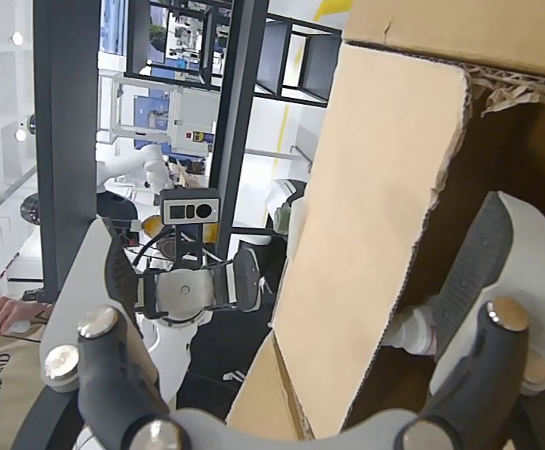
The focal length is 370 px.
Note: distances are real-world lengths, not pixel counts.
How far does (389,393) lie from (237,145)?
1.778 ft

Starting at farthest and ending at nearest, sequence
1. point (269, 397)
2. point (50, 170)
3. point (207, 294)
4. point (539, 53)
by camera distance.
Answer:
point (50, 170), point (207, 294), point (269, 397), point (539, 53)

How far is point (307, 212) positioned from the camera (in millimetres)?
255

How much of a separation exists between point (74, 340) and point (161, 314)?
1.006 feet

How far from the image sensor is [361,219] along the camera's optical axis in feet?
0.607

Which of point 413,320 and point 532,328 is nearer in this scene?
point 532,328

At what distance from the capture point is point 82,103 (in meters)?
0.757

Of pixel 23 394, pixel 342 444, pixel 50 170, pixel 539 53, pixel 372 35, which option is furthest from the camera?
pixel 23 394

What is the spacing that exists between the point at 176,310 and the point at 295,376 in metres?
0.168

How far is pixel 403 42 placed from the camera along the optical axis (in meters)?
0.144

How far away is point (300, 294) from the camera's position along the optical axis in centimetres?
26.0

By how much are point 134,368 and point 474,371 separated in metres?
0.065

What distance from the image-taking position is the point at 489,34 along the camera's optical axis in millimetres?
100

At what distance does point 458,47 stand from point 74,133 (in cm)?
77.6

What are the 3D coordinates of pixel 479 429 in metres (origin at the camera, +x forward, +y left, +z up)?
(0.060, -0.034, -0.034)

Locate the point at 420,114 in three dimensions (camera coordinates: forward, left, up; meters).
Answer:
(0.139, -0.058, 0.042)

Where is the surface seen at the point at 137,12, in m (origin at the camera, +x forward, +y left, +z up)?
(1.421, 0.551, 0.833)

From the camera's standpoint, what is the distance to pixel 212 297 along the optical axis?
388 mm

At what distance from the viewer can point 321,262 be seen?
231 mm

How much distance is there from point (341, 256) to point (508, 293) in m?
0.133

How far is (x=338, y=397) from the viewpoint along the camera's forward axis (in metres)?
0.206

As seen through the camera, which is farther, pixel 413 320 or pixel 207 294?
pixel 207 294

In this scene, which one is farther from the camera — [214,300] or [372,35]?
[214,300]
